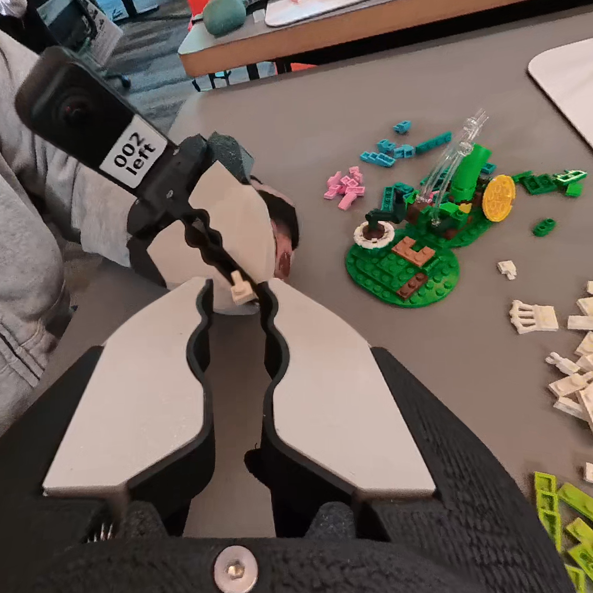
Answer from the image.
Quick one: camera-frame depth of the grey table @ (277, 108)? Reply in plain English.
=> Somewhere near 475 mm.
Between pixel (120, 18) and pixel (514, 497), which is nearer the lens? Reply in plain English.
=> pixel (514, 497)
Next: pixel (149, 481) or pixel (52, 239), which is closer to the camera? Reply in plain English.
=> Pixel (149, 481), it seems.
